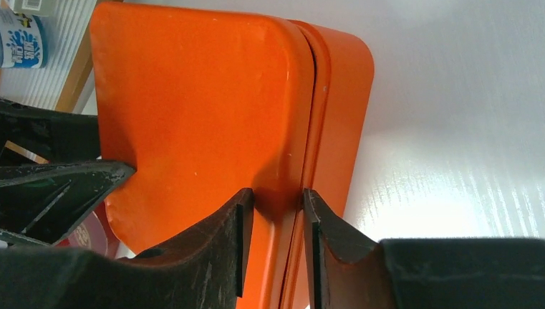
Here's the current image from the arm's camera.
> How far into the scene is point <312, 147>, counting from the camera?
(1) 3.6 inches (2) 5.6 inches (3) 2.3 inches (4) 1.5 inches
2
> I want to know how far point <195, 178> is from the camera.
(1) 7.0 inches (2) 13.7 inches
1
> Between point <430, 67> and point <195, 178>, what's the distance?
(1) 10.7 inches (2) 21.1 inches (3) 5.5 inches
3
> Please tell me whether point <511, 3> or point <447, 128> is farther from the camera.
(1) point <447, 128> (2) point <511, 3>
1
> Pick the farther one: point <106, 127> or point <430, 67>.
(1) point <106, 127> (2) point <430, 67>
1
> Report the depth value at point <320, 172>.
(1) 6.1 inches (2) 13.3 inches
1
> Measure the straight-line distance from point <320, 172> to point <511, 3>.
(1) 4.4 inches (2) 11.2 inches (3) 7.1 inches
1
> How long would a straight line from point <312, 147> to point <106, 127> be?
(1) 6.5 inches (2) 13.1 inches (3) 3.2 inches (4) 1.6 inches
1
